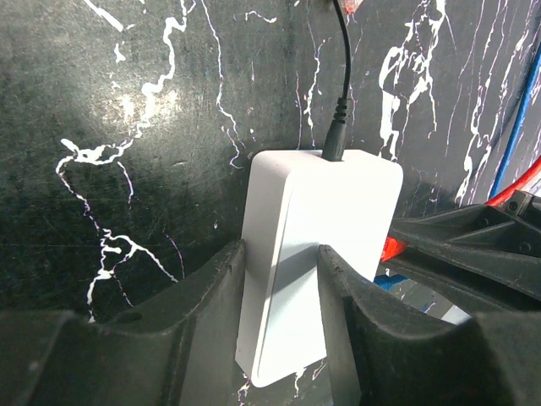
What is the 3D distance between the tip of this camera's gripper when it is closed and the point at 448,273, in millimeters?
105

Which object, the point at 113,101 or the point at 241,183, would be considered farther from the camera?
the point at 241,183

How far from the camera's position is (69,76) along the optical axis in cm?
8.9

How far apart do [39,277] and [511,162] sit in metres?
0.48

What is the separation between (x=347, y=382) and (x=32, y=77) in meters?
0.10

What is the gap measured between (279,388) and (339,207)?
143 millimetres

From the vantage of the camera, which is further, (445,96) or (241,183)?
(445,96)

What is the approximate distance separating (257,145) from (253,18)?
0.04m

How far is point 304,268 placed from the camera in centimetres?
14.4

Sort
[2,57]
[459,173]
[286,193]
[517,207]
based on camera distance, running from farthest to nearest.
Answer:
1. [459,173]
2. [517,207]
3. [286,193]
4. [2,57]

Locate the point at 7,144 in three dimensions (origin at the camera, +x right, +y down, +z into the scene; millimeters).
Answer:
(-60, -13, 85)

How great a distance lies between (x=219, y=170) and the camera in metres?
0.13

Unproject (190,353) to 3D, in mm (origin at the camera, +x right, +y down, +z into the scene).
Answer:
(-14, 26, 63)

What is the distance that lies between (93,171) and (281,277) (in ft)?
0.24

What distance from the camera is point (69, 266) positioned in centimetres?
10.6

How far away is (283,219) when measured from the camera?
5.04 inches

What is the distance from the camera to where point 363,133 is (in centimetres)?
18.3

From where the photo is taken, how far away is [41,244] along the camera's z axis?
9.8cm

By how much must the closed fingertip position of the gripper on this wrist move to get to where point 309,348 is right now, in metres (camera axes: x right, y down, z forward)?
(0.015, 0.049, 0.022)

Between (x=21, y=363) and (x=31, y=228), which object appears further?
(x=31, y=228)

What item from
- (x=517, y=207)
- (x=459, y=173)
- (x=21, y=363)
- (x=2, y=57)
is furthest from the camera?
(x=459, y=173)

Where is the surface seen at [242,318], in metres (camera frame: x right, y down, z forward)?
(-0.011, 0.047, 0.150)

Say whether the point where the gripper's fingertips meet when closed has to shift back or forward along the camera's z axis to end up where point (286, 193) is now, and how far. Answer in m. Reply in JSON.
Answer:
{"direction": "back", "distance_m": 0.025}

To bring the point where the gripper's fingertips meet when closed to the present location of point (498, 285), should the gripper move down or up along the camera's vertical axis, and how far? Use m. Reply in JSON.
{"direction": "down", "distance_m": 0.024}

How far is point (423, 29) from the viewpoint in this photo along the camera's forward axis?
185 millimetres

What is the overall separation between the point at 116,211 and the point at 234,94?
53 millimetres

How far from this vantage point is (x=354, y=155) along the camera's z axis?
15.5 centimetres
